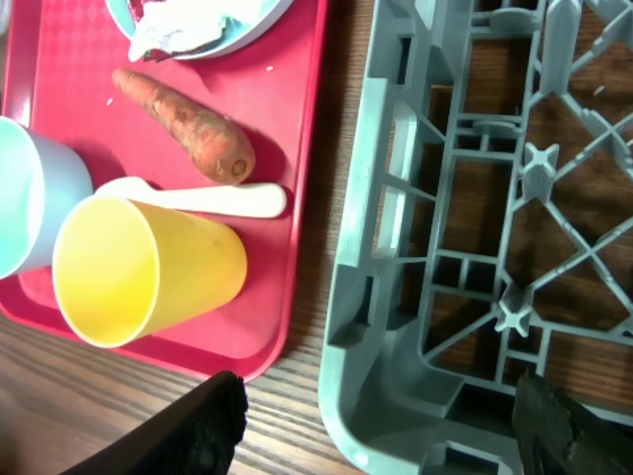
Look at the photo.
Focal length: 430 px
Treating the picture as a map oriented with south at the top, which is further south: the carrot or the yellow cup?
A. the carrot B. the yellow cup
Answer:
A
Is the yellow cup lost if only the right half of the frame is kept?
A. yes B. no
Answer:
A
